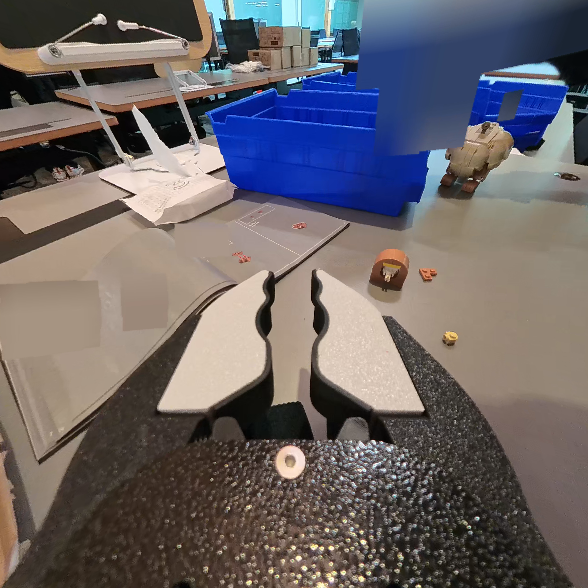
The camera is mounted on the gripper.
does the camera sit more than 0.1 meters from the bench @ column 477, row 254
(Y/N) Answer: Y
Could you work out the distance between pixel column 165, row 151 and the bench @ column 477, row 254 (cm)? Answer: 44.5 centimeters
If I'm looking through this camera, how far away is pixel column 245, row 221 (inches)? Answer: 13.0 inches
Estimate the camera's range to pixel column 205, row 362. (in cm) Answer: 7.5 centimeters
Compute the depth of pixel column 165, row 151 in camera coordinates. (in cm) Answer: 37.0 centimeters
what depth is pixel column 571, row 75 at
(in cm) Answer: 8.9 centimeters
